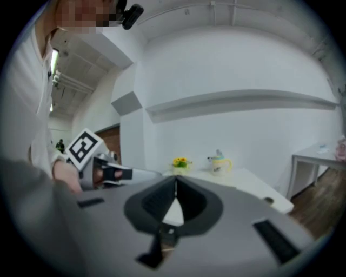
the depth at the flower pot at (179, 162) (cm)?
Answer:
70.3cm
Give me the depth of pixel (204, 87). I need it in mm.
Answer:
641mm
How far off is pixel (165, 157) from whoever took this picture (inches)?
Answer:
35.3in
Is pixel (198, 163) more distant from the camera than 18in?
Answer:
Yep
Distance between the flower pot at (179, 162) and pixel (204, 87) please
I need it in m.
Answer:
0.703m
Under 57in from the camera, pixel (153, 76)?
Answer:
Yep
